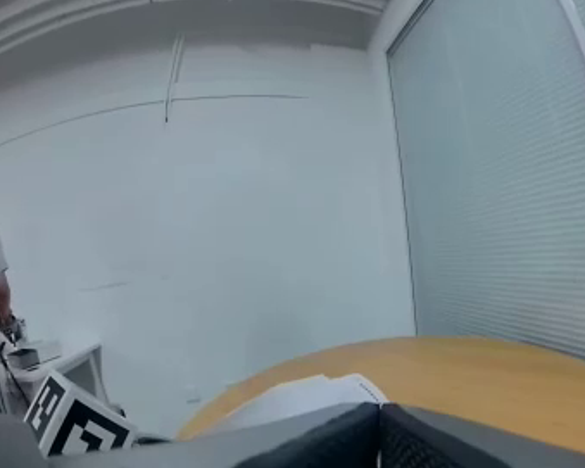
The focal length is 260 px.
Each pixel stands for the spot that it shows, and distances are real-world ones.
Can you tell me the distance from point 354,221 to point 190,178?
1.034m

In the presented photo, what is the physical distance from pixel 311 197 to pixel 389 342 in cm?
103.5

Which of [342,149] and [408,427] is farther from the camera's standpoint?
[342,149]

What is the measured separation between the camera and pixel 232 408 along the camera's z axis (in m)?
0.560

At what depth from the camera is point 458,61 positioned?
0.908 meters

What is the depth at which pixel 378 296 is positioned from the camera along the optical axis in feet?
5.031

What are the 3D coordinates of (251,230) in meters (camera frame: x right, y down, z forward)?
(-0.243, -0.021, 1.598)

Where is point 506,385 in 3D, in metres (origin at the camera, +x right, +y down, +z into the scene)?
(0.446, 0.331, 0.373)

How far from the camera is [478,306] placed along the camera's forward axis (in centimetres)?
82.6

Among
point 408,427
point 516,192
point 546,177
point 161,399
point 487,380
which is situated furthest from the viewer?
point 161,399

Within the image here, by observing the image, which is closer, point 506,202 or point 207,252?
point 506,202

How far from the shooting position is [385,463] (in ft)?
0.233

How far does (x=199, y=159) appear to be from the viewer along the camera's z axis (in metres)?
1.665

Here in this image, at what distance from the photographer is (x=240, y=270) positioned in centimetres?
155.9

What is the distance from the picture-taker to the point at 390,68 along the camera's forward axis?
153.6 centimetres

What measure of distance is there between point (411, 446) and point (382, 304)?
5.245 ft

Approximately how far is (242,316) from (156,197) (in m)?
0.878

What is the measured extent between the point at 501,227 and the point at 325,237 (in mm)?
1021

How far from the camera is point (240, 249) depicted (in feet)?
5.180

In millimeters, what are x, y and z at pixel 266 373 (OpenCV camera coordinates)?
(-99, 418, 751)

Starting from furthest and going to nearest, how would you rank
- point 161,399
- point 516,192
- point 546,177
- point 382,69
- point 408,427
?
point 382,69
point 161,399
point 516,192
point 546,177
point 408,427

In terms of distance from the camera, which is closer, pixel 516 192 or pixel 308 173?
pixel 516 192

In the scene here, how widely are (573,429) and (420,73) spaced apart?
160.5cm
